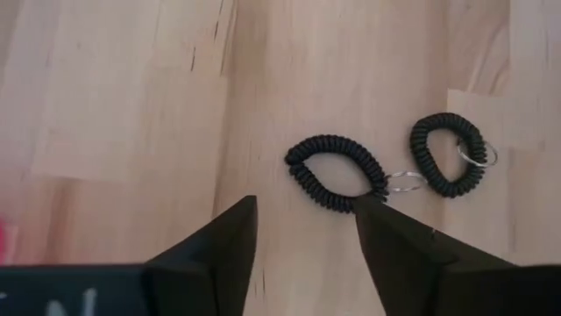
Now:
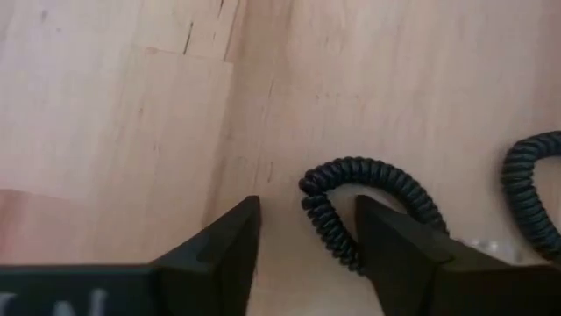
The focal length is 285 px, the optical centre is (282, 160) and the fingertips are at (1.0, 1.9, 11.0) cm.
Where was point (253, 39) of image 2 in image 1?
[240, 59]
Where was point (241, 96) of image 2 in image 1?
[235, 101]
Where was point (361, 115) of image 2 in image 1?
[320, 107]
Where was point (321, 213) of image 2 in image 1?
[302, 176]
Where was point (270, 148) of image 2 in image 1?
[258, 135]
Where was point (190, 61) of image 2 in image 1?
[195, 77]
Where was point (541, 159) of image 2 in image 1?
[432, 131]
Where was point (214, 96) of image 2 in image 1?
[215, 101]
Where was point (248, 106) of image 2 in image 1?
[240, 107]
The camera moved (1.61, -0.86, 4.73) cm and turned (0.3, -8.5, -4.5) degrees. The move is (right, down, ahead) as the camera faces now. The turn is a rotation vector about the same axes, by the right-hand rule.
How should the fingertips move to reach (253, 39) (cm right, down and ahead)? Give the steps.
In image 1: (240, 59)
Lens distortion: small
Corrected for the turn = (240, 59) rotated by (-0.3, 8.5, 4.5) degrees = (290, 60)
Parallax in x = 290 - 253 = 37 px
Pixels from centre = 290 - 282 = 8 px
Depth = (focal length · move right - pixels from centre · move ahead) / parallax = (285 · 1.61 - 8 · 4.73) / 37 = (458.85 - 37.84) / 37 = 421.01 / 37 = 11.4 cm
Right of the camera = (x - centre x) · depth / focal length = (253 - 282) · 11.4 / 285 = -1.2 cm
Down from the camera = (y - centre y) · depth / focal length = (39 - 160) · 11.4 / 285 = -4.8 cm
From the fingertips = (right, down, depth) - fingertips = (-1.2, -4.8, 11.4) - (1.0, 1.9, 11.0) = (-2.2, -6.7, 0.4) cm
Between the fingers? no
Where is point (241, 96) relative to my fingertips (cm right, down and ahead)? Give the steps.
In image 1: (235, 101)
Lens distortion: small
Corrected for the turn = (235, 101) rotated by (-0.3, 8.5, 4.5) degrees = (282, 101)
Parallax in x = 282 - 241 = 41 px
Pixels from centre = 282 - 282 = 0 px
Depth = (focal length · move right - pixels from centre · move ahead) / parallax = (285 · 1.61 - 0 · 4.73) / 41 = (458.85 - 0) / 41 = 458.85 / 41 = 11.2 cm
Right of the camera = (x - centre x) · depth / focal length = (241 - 282) · 11.2 / 285 = -1.6 cm
Down from the camera = (y - centre y) · depth / focal length = (96 - 160) · 11.2 / 285 = -2.5 cm
From the fingertips = (right, down, depth) - fingertips = (-1.6, -2.5, 11.2) - (1.0, 1.9, 11.0) = (-2.6, -4.4, 0.2) cm
Between the fingers? no
